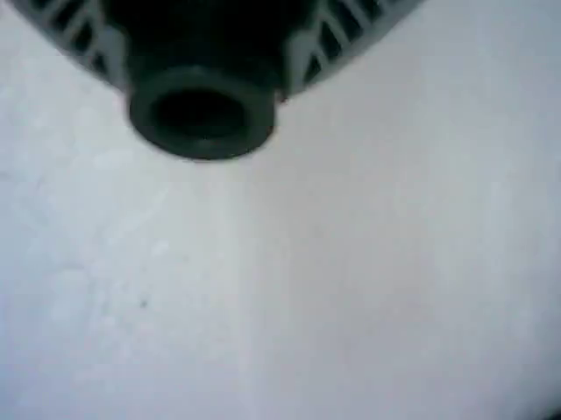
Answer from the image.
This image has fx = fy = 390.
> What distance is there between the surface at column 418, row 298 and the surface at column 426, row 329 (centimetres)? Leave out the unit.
1.6
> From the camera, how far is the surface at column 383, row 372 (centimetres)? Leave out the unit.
21.3
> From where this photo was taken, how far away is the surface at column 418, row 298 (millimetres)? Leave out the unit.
218
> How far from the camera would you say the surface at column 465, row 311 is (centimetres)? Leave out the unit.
21.1
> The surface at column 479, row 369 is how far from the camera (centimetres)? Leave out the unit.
20.3
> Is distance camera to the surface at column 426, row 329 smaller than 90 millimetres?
No.
